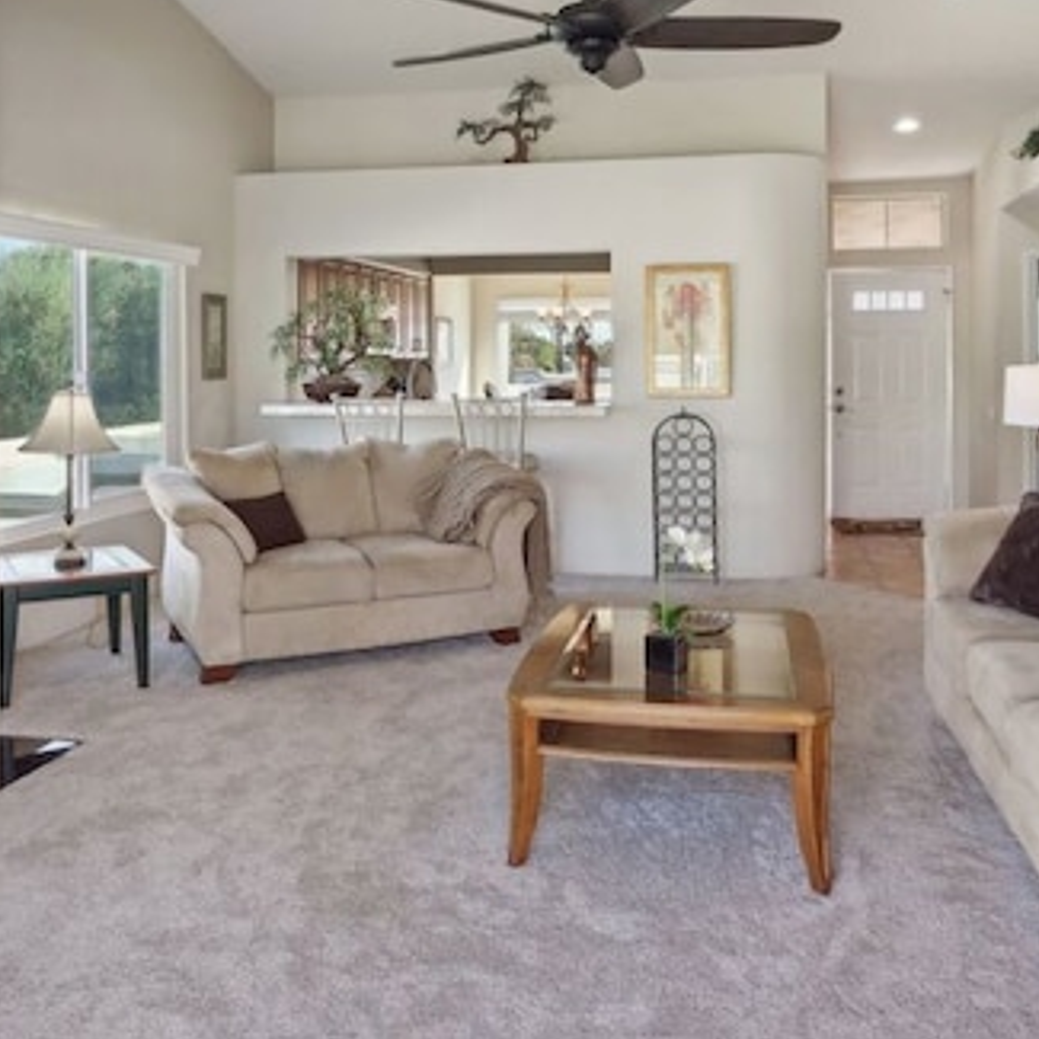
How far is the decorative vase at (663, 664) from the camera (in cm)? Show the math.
Opposite edges: (666, 631), (666, 700)
Actual size ~ 19.5 cm
Size in pixels = 700 - 631 = 69 px
Focal length ~ 1160 px
Depth = focal length * actual size / size in pixels = 1160 * 19.5 / 69 = 327.8 cm
